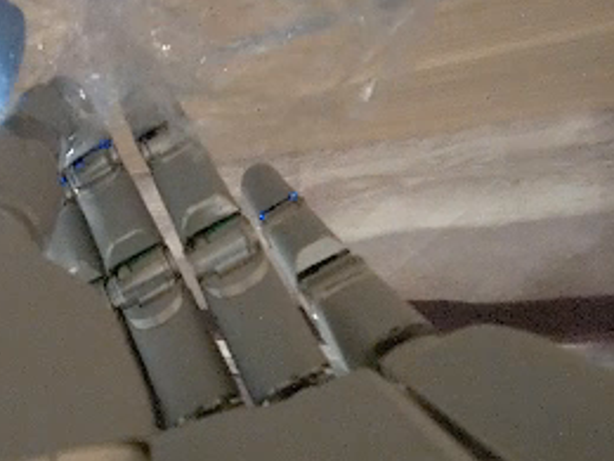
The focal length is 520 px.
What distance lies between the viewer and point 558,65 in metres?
0.322

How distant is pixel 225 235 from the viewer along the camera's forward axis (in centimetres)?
12.1

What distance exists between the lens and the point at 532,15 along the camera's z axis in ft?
0.859

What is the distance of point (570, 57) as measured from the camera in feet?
1.029

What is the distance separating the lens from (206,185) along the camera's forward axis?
0.412 ft
